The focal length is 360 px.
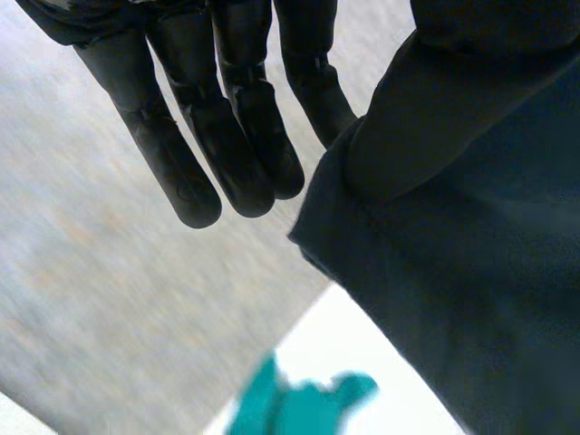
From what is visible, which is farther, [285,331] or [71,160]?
[285,331]

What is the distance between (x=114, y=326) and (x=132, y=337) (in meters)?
0.038

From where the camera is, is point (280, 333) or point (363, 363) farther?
point (280, 333)

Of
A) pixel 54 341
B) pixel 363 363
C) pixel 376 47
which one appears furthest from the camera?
pixel 376 47

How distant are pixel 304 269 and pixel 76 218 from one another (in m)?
0.440

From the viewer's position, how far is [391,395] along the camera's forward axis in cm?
39.8

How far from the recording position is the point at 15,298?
60.5 centimetres

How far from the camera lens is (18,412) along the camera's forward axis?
59.9 centimetres

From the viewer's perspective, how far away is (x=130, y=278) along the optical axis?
0.656m

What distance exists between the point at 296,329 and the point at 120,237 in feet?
1.261

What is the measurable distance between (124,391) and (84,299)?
0.185 metres

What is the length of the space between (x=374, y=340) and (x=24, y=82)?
718 millimetres

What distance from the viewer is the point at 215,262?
69.8 centimetres

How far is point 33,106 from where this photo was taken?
0.615 m

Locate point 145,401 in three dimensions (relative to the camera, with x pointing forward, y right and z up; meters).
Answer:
(0.660, -0.272, -0.338)

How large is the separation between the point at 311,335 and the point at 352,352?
151 millimetres

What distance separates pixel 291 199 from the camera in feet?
2.434

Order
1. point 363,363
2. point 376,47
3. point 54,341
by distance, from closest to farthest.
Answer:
point 363,363, point 54,341, point 376,47

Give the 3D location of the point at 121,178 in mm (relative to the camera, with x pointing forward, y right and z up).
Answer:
(654, -312, 77)

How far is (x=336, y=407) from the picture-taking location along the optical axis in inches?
16.41

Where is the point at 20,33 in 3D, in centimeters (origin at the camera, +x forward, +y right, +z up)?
(61.0, -46.7, 32.3)

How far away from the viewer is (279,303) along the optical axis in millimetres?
733
